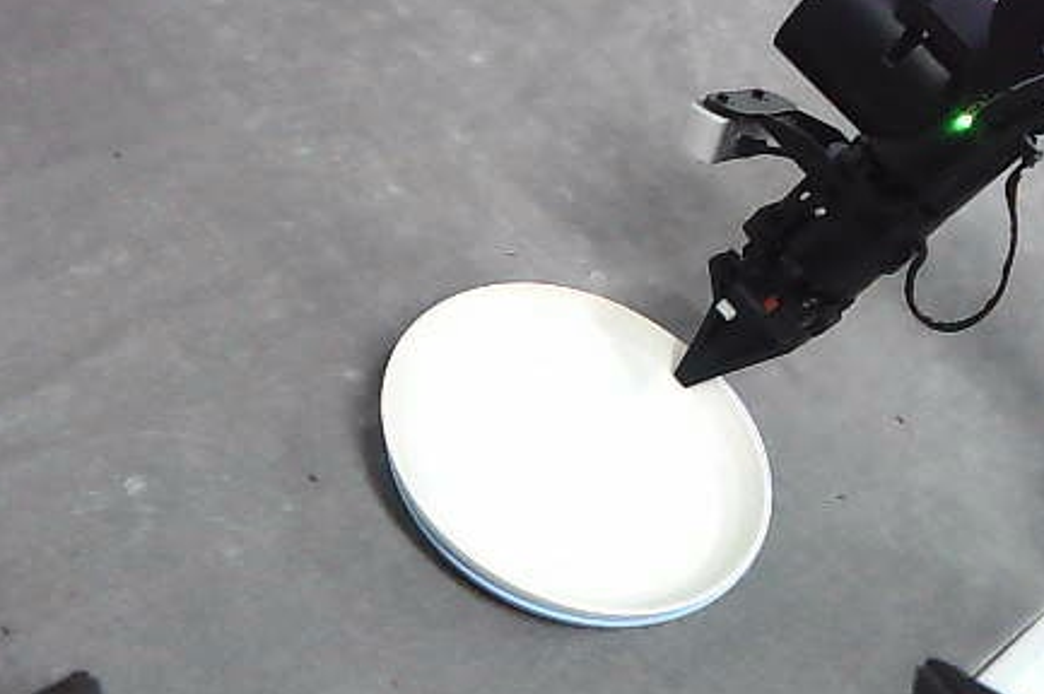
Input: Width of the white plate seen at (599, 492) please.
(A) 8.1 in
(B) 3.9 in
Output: (A) 8.1 in
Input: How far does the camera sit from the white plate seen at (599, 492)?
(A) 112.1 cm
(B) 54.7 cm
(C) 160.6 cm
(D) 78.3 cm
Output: (B) 54.7 cm
